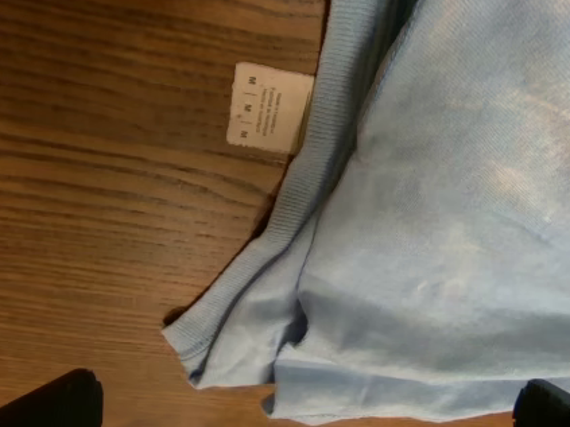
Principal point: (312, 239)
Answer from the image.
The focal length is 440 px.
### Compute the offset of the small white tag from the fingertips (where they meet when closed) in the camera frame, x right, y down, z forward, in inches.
[-0.4, -3.2, 1.6]

